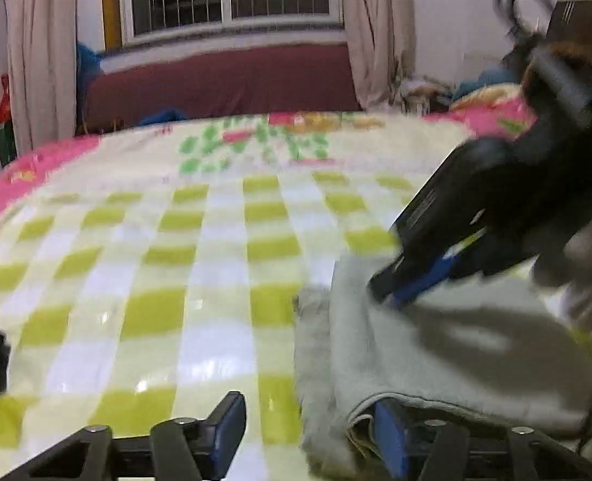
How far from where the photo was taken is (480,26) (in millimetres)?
2048

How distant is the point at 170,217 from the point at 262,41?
6.616 feet

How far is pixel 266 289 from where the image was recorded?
34.8 centimetres

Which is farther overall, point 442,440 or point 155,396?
point 155,396

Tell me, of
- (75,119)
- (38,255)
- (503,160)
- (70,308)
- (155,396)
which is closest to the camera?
(503,160)

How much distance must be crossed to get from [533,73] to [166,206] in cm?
51.0

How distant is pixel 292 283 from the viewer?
35.7cm

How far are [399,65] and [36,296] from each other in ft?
7.46

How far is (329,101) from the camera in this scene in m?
2.16

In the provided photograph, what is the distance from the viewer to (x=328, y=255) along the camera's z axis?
411mm

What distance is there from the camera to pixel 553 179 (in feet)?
0.48

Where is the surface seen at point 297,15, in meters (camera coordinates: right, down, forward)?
(-0.002, -1.403, 2.221)

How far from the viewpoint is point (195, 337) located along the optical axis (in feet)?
0.95

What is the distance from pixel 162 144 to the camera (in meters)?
0.99

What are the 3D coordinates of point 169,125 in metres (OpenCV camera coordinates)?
(-0.408, -0.386, 1.244)

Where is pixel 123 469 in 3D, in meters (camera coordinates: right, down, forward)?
(-0.045, 0.056, 0.083)

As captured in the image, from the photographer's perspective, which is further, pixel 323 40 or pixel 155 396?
pixel 323 40

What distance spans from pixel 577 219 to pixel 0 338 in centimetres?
41.7

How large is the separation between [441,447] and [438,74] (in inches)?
101.40

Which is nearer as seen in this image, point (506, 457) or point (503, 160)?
point (506, 457)

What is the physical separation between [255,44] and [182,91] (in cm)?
50.1

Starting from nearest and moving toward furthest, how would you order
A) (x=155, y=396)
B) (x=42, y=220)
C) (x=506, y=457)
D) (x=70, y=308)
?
(x=506, y=457) → (x=155, y=396) → (x=70, y=308) → (x=42, y=220)

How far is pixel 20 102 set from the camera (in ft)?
6.24
